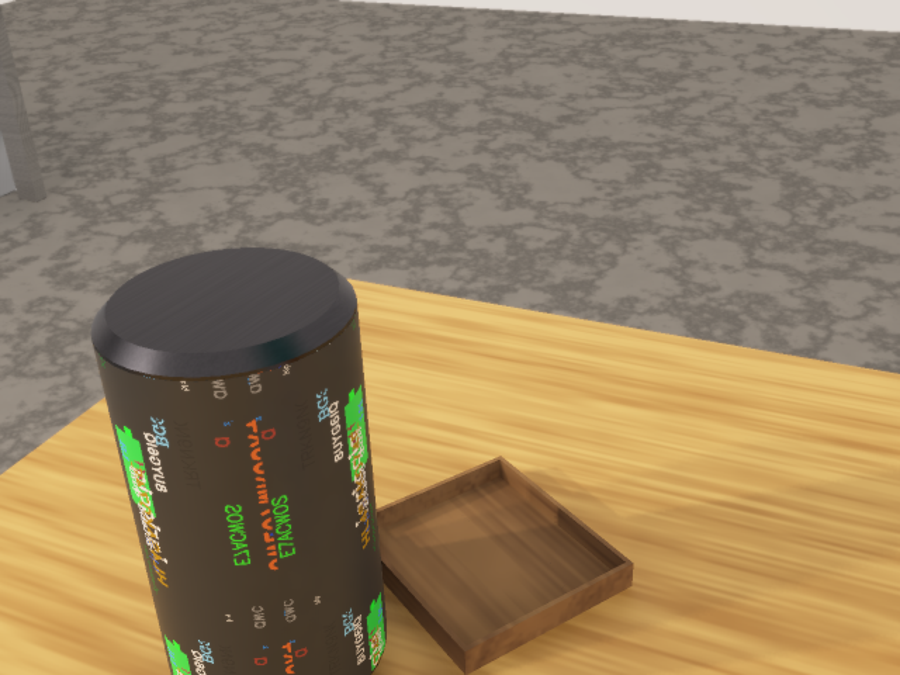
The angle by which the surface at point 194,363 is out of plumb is 45°.
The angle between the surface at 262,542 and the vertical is 0°.
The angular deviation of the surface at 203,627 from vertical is 0°.
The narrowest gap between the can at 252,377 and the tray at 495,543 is 0.7 cm.
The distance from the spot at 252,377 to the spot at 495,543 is 14.8 cm.
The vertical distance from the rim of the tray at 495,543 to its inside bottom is 0.8 cm.
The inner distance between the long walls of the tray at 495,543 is 6.2 cm.
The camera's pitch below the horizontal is 29°.
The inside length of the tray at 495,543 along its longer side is 6.9 cm.
